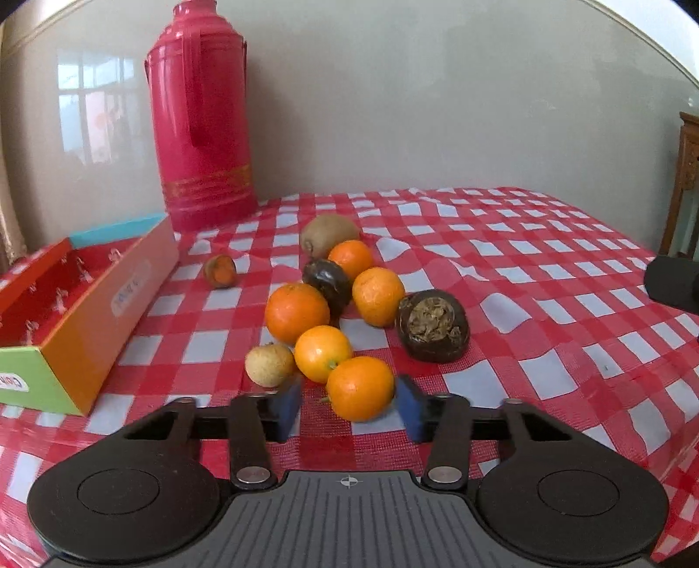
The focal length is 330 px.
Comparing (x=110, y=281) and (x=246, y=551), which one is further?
(x=110, y=281)

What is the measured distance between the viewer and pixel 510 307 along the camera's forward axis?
0.221m

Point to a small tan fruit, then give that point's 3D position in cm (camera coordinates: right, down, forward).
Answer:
[270,363], at (-4.2, 3.3, 17.0)

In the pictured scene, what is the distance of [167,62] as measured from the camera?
0.945 ft

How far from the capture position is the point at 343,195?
1.737 ft

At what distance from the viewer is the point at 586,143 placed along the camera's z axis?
55.3cm

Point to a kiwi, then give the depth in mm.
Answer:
(330, 233), 294 mm

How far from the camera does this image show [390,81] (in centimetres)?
47.5

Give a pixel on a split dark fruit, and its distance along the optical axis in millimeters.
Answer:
[432,326], 179 millimeters

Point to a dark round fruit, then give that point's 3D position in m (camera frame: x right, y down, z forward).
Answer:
(328, 282), at (-0.014, -0.013, 0.218)

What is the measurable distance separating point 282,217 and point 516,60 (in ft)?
1.856

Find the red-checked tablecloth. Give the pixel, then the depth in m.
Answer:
(502, 271), 0.289 m

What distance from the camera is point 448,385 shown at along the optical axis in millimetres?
176

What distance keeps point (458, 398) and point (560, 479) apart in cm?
4.8

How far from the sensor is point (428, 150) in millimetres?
548

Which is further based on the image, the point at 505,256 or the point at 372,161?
the point at 372,161

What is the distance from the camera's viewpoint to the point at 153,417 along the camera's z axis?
8.0 cm

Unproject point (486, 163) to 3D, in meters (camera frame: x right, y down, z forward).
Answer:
(0.274, -0.277, 0.570)

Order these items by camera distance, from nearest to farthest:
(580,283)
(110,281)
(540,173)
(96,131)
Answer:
(110,281)
(580,283)
(96,131)
(540,173)

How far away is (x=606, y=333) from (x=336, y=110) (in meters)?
0.514

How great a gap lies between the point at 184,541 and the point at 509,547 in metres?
0.054

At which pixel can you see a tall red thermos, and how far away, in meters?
(201,117), 0.331 meters

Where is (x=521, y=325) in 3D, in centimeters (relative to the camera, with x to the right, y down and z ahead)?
(12.1, 1.6, 20.7)
